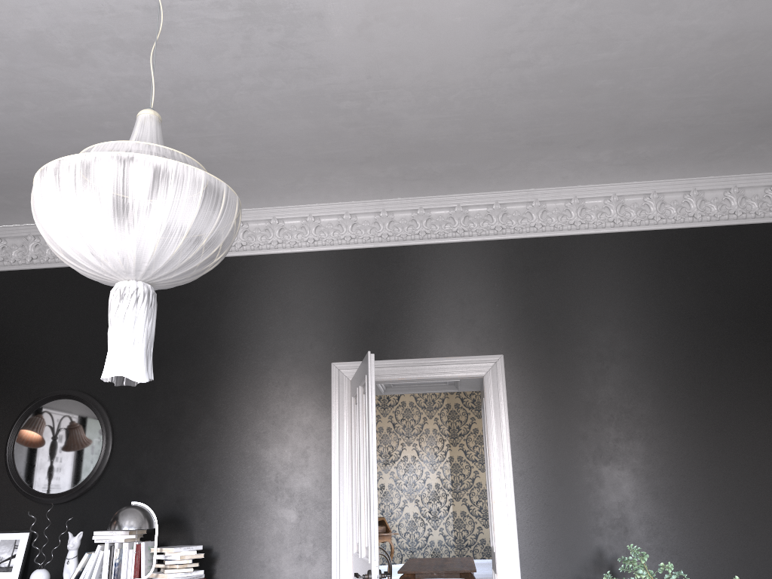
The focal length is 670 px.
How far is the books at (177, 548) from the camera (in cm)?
492.8
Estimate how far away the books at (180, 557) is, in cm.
493.1
